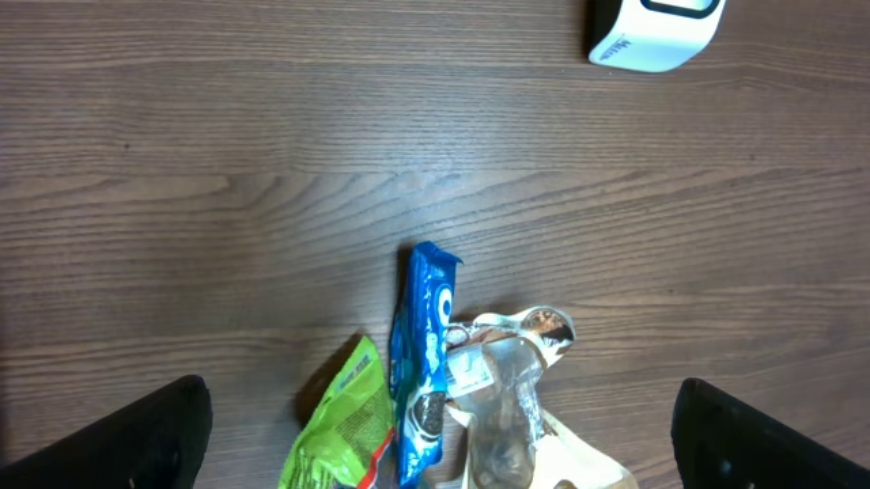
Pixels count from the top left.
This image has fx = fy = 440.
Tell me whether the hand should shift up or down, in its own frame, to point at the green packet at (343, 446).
down

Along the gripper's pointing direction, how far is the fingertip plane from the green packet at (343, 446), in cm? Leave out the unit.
14.3

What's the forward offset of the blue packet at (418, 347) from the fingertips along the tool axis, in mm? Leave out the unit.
197

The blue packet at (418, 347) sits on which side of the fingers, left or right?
left

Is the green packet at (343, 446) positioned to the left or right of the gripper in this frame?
left

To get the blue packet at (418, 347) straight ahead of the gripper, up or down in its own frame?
down

